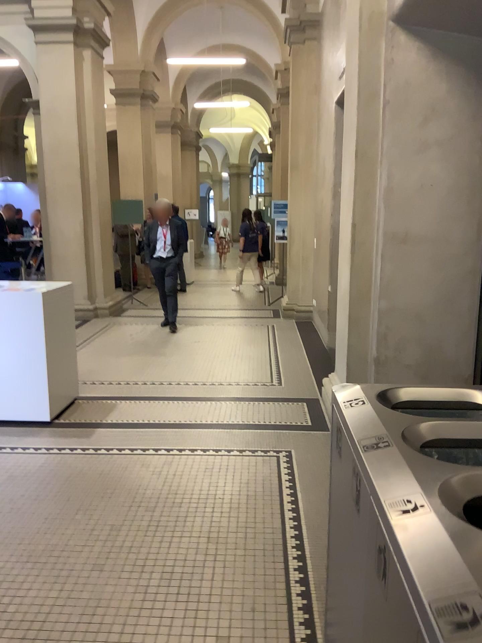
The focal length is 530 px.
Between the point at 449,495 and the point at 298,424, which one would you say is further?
the point at 298,424

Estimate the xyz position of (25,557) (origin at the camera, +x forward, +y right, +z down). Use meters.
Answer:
(2.41, -0.97, 1.10)

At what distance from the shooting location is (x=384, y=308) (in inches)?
146

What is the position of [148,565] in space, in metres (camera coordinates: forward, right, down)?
(2.36, -0.41, 1.11)

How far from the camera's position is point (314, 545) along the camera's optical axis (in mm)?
2305

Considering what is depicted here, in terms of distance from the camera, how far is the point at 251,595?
2.15m

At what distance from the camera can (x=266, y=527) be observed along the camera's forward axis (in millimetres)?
2656

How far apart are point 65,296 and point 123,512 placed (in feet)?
6.57

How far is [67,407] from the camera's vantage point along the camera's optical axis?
427 cm

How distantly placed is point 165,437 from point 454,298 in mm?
2176

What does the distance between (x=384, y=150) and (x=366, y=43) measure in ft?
2.35

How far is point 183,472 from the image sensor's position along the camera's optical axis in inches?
126

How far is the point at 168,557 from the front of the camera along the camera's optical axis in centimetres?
241

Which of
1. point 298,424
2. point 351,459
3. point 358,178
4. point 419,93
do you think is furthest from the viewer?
point 298,424

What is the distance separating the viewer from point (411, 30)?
3.24 meters

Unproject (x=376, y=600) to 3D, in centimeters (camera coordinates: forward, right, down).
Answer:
(101, 26, 54)

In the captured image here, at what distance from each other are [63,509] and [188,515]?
0.67 meters

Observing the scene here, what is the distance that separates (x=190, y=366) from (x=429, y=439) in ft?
12.5

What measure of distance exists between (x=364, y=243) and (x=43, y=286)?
237 cm

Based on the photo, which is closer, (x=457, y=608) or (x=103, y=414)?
(x=457, y=608)

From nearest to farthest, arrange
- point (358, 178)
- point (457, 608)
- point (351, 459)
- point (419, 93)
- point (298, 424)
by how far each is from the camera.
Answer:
point (457, 608)
point (351, 459)
point (419, 93)
point (358, 178)
point (298, 424)

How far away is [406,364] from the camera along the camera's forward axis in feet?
12.1
